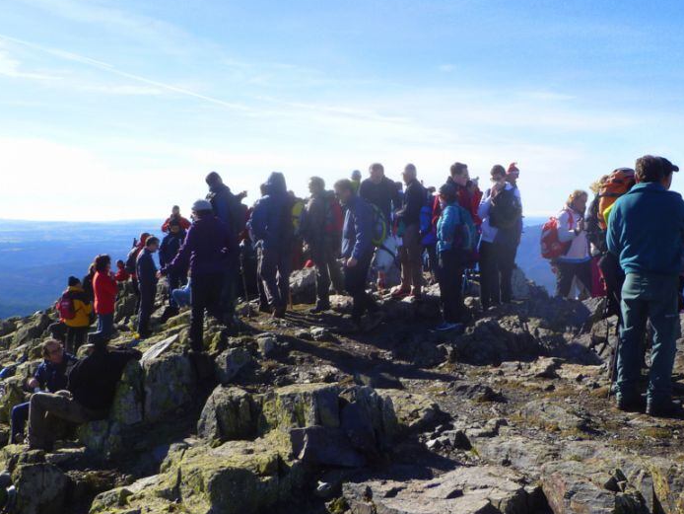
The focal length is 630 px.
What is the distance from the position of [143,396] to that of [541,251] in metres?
11.2

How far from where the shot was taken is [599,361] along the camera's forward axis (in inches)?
491

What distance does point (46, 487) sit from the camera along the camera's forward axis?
35.2 ft

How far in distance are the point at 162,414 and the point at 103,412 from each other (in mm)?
1098

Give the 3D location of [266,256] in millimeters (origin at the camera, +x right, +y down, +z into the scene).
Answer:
(-1999, -36, 17554)

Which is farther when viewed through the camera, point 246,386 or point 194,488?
point 246,386

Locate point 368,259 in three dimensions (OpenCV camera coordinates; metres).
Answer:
(0.67, 0.07, 15.88)

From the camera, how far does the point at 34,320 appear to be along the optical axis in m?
33.9

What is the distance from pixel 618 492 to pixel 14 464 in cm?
1056

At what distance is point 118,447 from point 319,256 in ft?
25.0

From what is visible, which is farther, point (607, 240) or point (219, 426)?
point (219, 426)

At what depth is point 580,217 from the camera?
1684 centimetres

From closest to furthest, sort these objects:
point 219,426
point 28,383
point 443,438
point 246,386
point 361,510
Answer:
point 361,510
point 443,438
point 219,426
point 246,386
point 28,383

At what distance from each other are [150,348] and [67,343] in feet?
23.1

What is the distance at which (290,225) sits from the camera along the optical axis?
17.2 meters

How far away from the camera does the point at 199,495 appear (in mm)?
8698

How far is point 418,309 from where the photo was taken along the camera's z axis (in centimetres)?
1699

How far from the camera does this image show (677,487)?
6369mm

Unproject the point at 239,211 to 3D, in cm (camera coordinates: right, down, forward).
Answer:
(-281, -127, 1800)

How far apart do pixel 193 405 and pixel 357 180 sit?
941 cm

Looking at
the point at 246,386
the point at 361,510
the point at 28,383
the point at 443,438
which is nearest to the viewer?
the point at 361,510

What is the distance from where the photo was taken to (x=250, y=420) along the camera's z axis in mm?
10915

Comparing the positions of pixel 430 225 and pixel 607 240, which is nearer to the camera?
pixel 607 240
